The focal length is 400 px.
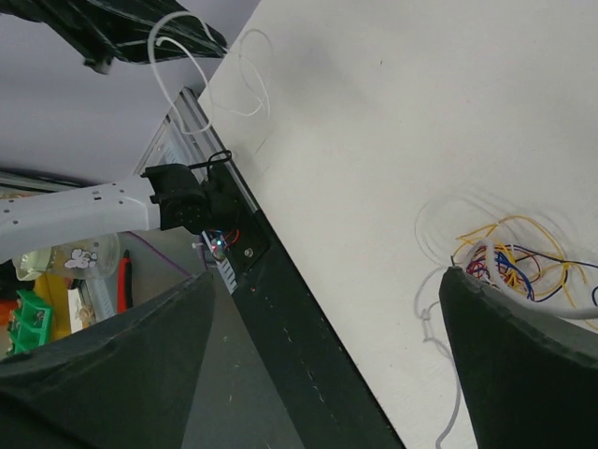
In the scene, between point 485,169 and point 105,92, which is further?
point 105,92

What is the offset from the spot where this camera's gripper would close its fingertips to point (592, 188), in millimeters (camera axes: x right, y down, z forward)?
(258, -51, 195)

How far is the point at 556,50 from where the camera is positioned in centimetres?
37.6

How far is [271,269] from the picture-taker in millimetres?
603

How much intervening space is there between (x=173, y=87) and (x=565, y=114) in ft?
2.27

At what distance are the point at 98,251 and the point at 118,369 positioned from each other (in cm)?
89.3

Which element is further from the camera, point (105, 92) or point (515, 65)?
point (105, 92)

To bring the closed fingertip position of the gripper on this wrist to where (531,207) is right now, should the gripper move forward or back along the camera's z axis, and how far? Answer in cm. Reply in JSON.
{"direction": "forward", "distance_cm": 22.8}

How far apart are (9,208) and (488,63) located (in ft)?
1.85

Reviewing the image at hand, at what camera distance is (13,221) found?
18.97 inches

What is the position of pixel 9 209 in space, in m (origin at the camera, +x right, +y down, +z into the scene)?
(-0.334, -0.018, 0.487)

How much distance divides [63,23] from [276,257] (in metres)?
0.39

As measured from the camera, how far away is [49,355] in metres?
0.08

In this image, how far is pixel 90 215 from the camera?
521 millimetres

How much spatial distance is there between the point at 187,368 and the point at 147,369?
0.088ft

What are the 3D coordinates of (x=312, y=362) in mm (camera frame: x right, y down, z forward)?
(17, 184, 536)

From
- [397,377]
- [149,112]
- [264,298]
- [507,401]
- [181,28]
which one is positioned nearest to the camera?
[507,401]

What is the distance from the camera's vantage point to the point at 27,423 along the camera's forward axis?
6.1 cm

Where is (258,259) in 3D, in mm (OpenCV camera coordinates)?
(-63, 53, 622)

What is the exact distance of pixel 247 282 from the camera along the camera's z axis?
63.6 cm

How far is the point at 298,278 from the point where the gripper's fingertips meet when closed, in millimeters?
421

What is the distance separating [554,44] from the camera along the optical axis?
1.237 ft

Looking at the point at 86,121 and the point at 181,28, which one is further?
the point at 86,121

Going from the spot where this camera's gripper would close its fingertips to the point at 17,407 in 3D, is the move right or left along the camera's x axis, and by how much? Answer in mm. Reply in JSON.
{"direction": "left", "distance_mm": 48}

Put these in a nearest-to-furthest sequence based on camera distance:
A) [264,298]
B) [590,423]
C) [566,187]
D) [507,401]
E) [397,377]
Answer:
[590,423]
[507,401]
[566,187]
[397,377]
[264,298]

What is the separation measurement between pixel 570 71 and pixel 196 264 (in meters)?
0.61

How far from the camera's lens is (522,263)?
37.7 cm
